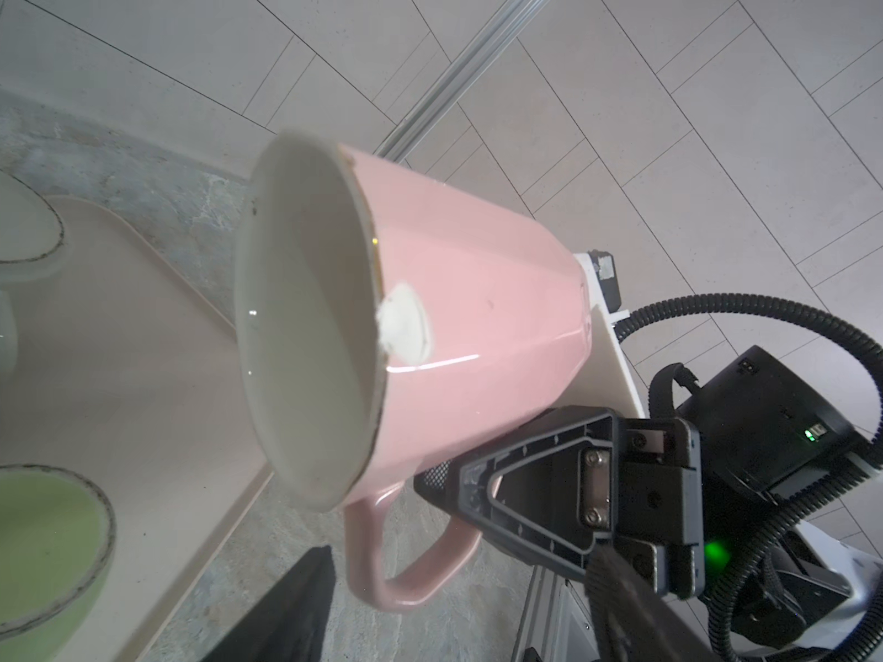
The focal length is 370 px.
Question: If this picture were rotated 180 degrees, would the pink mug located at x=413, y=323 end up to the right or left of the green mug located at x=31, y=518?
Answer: Left.

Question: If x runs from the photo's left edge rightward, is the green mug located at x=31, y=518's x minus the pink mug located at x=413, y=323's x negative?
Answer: Yes.

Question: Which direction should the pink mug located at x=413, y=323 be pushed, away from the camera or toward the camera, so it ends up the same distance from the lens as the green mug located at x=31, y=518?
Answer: Away from the camera.

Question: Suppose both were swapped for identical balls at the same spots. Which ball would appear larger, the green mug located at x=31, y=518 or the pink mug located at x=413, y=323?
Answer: The pink mug.

